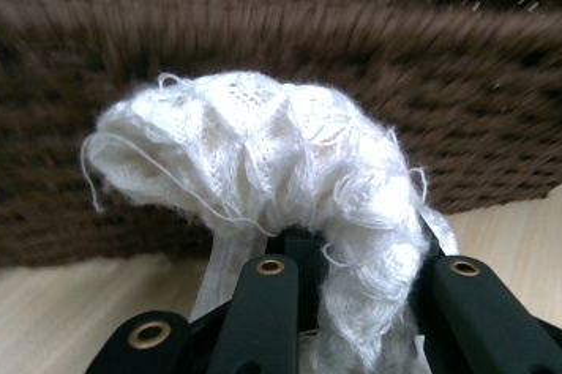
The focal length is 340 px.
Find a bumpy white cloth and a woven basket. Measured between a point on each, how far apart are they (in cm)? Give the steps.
Bumpy white cloth: pixel (247, 150), depth ≈ 6.5 cm
Woven basket: pixel (493, 84), depth ≈ 11.1 cm
Gap across the image ≈ 7.6 cm
Depth gap = 11.1 − 6.5 = 4.6 cm
Distance = √(gap across the image² + depth gap²) = √(7.6² + 4.6²) = 8.9 cm
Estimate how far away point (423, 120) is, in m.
0.119
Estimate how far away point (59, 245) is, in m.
0.136
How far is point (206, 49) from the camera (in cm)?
6.1
